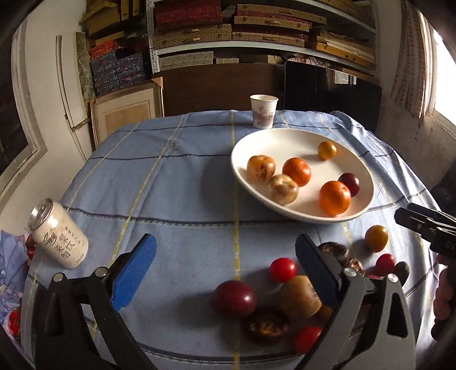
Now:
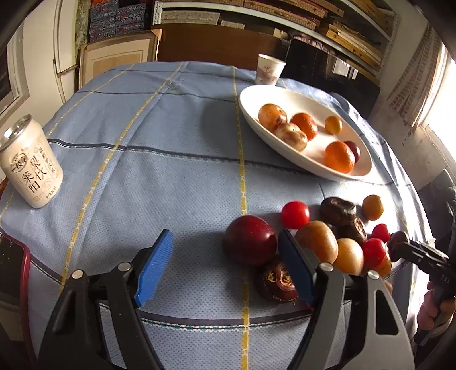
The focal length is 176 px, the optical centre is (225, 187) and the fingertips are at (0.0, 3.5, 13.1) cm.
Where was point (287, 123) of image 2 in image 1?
[276, 176]
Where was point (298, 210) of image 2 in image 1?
[284, 266]
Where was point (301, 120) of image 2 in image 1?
[291, 168]
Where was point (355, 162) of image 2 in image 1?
[354, 195]
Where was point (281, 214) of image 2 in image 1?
[269, 271]
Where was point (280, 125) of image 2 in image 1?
[269, 180]
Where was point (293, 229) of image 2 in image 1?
[280, 283]
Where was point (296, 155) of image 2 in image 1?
[284, 211]
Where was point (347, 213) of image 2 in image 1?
[337, 260]
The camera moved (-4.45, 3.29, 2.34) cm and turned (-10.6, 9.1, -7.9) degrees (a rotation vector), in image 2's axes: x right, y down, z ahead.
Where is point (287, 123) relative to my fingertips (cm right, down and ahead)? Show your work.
Match in image 1: (276, 176)
Lens distortion: too large to triangulate
Depth by eye ≈ 20.7 cm
Right of the camera ≈ 8.1 cm
Down from the camera ≈ -8.3 cm
From the fingertips = (right, down, depth) − fingertips = (8.1, -8.3, 20.7) − (0.0, 3.5, 13.1) = (8.1, -11.8, 7.6) cm
Between the fingers? no
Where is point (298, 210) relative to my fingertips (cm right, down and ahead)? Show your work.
Match in image 1: (284, 266)
Lens distortion: large, but it has little effect on this depth
Corrected for the turn = (284, 266) rotated by (10.6, -9.1, 7.9) degrees = (244, 232)
Shift in x = 244 − 298 = -54 px
Pixels from centre = 244 − 225 = 19 px
Depth = (focal length × move right − pixels from centre × move ahead) ÷ shift = (176 × (-4.45) − 19 × 2.34) ÷ (-54) = (-783.2 − 44.46) ÷ (-54) = -827.66 ÷ (-54) = 15.3 cm
Right of the camera ≈ 6.8 cm
Down from the camera ≈ 2.1 cm
From the fingertips = (right, down, depth) − fingertips = (6.8, 2.1, 15.3) − (0.0, 3.5, 13.1) = (6.8, -1.4, 2.2) cm
Between the fingers? no
